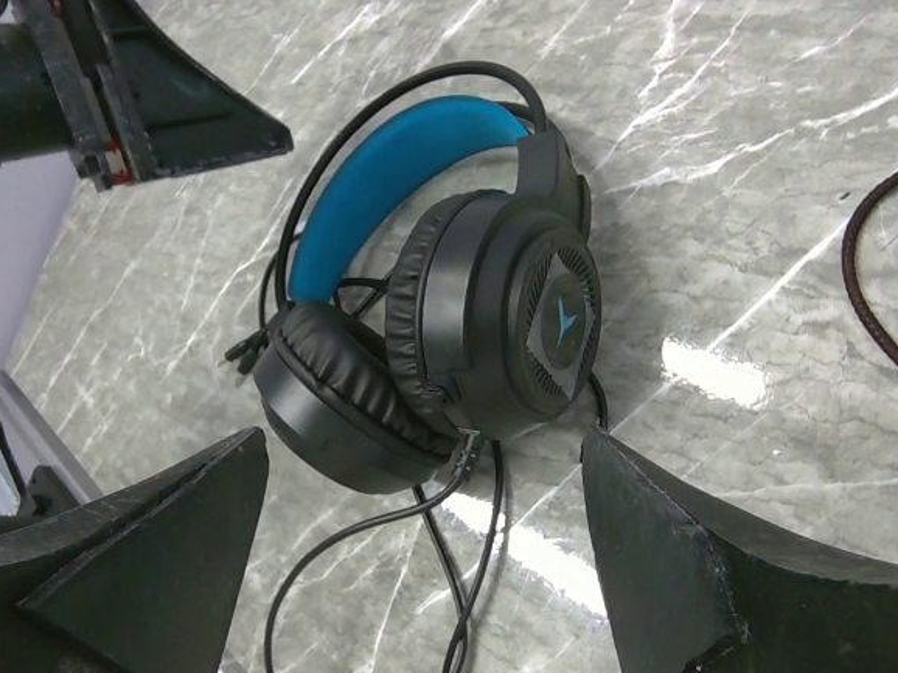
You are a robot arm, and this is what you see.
**With a dark bar growing down from the image's top, would the blue-banded headset stay uncovered longer than the blue headband?**
yes

**A shout from the camera bounces off each object. Which of the blue-banded headset or the blue headband sends its echo back quicker?**
the blue-banded headset

**If the image is covered over from the bottom upward, is the blue-banded headset hidden before the blue headband?**
yes

**Were both items moved onto the same ray from the camera without changing their distances, which would be the occluded one, the blue headband or the blue-banded headset?**
the blue headband

